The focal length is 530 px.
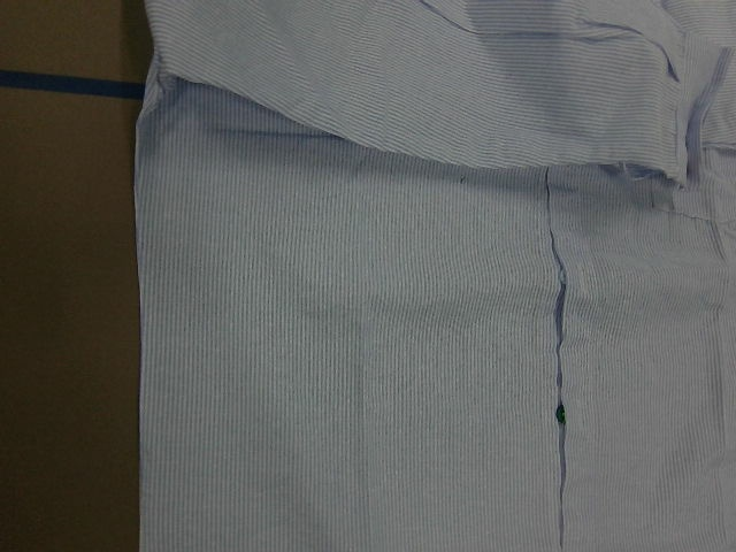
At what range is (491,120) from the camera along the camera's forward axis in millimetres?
360

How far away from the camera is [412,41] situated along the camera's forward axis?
351mm

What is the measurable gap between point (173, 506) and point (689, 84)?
45.8 cm

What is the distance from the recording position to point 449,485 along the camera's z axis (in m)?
0.34

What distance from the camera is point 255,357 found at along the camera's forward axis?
1.025 feet

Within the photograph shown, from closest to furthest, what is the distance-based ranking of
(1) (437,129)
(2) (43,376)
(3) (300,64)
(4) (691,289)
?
(2) (43,376), (3) (300,64), (1) (437,129), (4) (691,289)

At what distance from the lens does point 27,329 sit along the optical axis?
292 millimetres

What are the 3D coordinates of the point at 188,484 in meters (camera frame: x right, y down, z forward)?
(-0.103, 0.117, 0.305)

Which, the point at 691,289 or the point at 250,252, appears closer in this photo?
the point at 250,252

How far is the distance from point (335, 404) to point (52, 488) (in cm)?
16.0

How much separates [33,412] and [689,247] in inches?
17.35

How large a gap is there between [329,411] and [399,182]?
149mm

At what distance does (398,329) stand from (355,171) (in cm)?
10.2

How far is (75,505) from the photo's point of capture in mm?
291

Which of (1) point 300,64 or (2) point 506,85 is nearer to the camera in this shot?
(1) point 300,64

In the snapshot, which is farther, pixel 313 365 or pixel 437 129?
pixel 437 129

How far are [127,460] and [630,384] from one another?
12.85 inches

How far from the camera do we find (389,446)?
1.080 ft

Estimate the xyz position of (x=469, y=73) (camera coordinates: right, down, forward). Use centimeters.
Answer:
(6.8, -13.9, 35.9)

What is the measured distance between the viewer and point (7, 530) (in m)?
0.28

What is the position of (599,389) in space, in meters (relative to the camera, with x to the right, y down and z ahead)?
(0.158, 0.075, 0.365)

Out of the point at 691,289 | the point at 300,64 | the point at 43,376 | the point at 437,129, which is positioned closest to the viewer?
the point at 43,376

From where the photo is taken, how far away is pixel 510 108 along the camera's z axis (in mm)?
365
